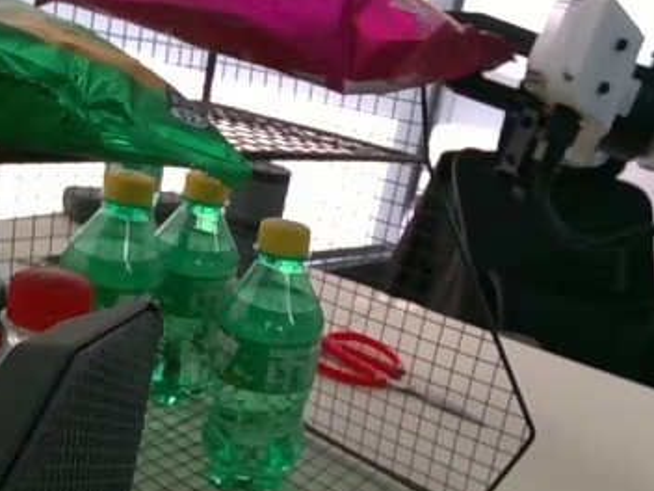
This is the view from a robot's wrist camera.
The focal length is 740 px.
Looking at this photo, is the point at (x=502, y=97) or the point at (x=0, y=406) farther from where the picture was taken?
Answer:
point at (x=502, y=97)
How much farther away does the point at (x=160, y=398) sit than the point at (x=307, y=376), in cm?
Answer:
7.9
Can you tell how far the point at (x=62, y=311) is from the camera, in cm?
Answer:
26.3
